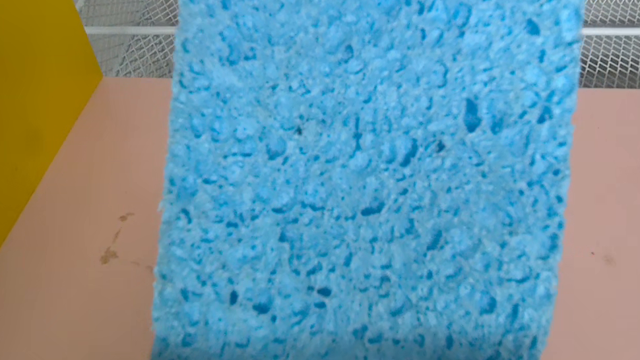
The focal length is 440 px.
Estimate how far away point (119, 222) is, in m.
0.157
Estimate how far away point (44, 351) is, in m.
0.126
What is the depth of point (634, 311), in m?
0.141
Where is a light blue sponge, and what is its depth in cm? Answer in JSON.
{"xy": [367, 185], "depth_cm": 6.7}
